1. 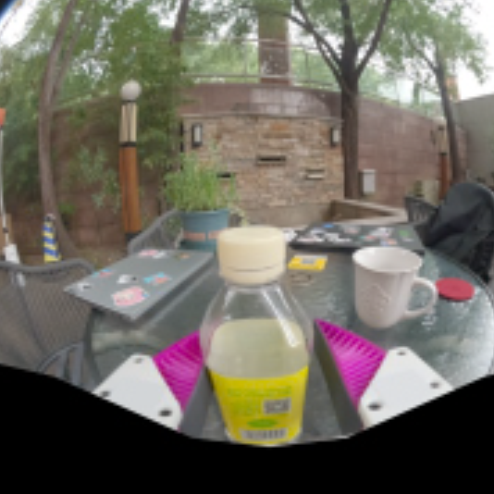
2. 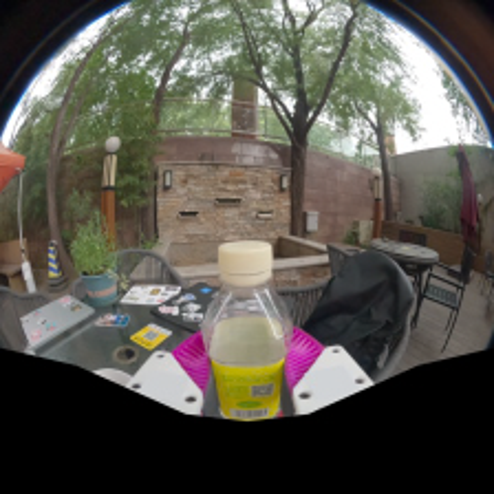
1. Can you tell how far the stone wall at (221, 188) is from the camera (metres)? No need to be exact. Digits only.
3.3
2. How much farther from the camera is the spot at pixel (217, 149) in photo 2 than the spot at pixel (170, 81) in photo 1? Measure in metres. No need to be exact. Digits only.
0.8
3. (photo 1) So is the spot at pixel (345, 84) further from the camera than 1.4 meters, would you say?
yep
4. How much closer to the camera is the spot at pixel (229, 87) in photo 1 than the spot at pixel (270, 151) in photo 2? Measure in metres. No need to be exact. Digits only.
0.5
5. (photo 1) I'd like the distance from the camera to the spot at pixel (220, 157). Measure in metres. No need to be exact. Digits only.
3.2
